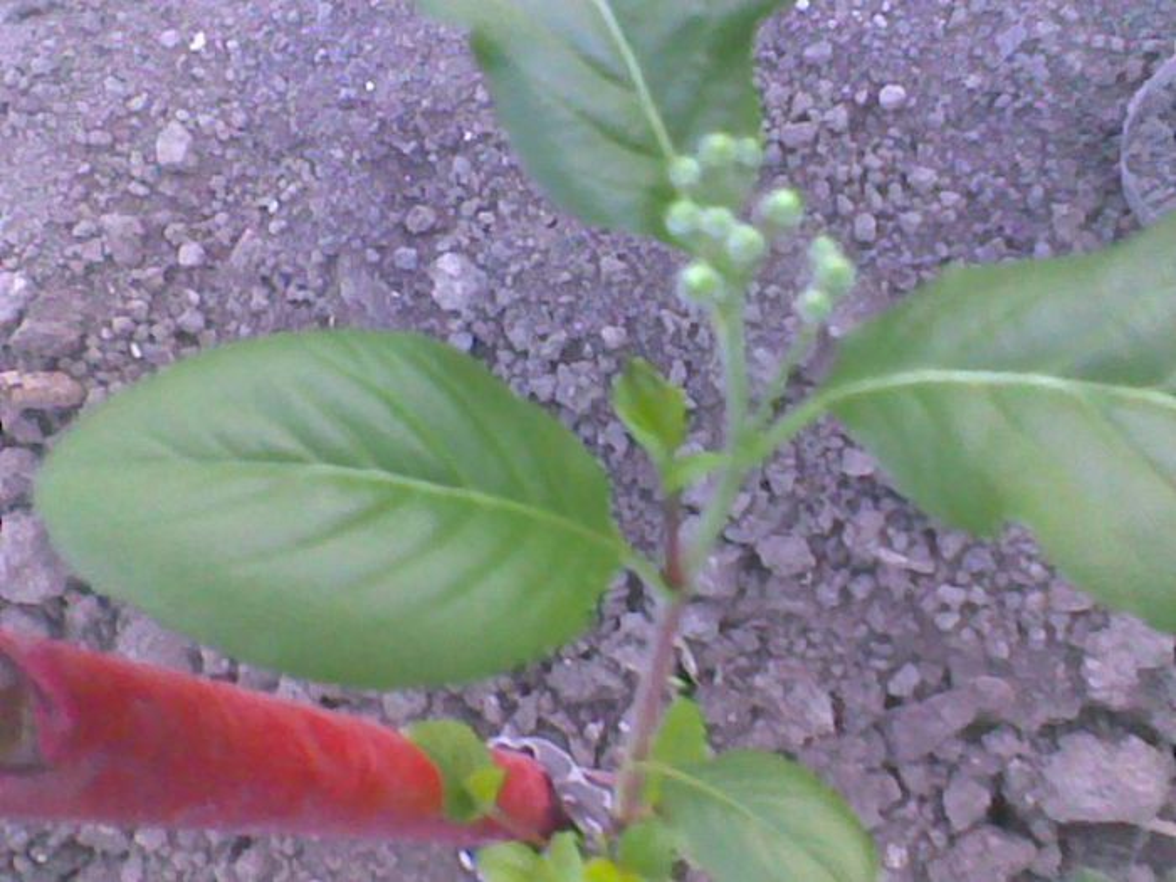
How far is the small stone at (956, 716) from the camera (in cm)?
32.3
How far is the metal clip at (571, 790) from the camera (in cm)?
28.6
